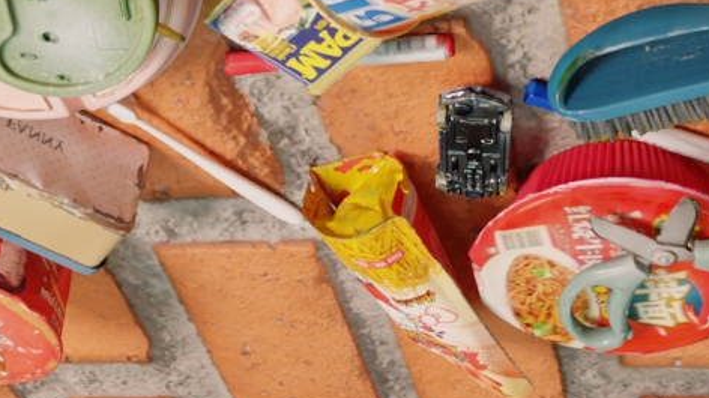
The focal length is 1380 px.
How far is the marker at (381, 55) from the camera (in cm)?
84.9
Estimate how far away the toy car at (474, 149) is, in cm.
88.0
